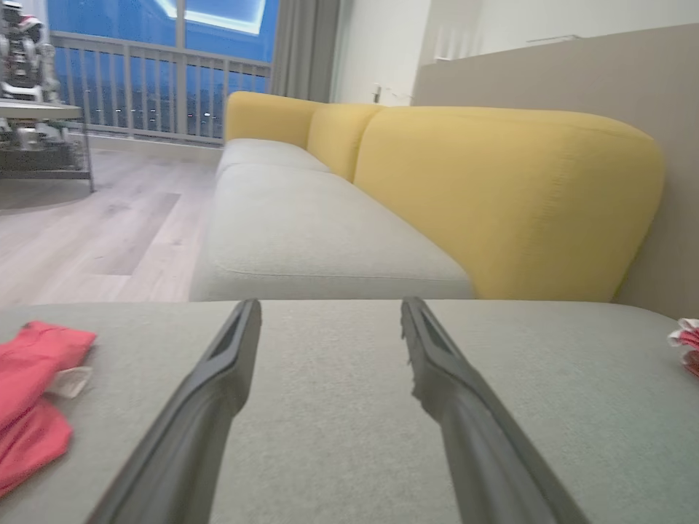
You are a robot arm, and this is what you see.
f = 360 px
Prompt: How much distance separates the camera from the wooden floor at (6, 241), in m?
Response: about 1.26 m

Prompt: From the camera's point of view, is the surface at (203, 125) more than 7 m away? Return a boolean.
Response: false

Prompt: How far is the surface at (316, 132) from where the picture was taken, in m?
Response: about 2.48 m

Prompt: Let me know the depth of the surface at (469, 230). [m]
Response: about 0.85 m

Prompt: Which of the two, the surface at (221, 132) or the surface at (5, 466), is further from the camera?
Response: the surface at (221, 132)

